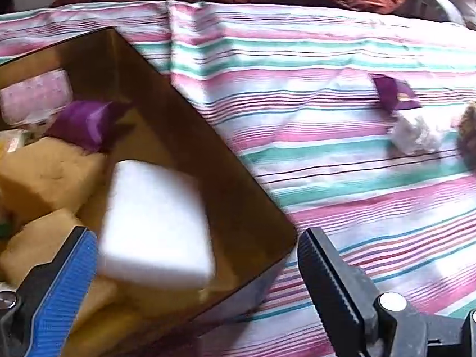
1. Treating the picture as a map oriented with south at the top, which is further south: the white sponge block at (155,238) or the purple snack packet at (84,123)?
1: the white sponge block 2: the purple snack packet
2
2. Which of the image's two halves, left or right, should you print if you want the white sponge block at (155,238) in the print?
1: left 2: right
1
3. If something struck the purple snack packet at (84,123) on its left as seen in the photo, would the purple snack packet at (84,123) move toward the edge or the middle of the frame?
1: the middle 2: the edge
1
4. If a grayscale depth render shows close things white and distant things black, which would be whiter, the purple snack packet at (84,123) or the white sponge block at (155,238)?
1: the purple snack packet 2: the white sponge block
2
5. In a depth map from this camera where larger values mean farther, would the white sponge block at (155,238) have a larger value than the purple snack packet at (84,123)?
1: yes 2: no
2
